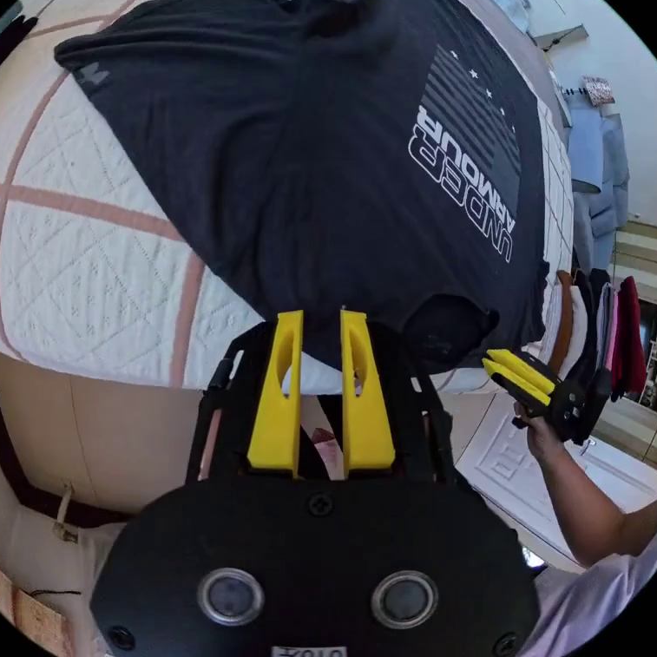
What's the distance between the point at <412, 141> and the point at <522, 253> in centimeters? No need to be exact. 35
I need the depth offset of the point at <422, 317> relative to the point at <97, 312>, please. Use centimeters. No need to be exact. 15
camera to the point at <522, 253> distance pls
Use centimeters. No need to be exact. 38
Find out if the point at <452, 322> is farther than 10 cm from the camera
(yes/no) yes
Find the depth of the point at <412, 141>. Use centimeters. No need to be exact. 21
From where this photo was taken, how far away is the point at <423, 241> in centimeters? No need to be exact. 24
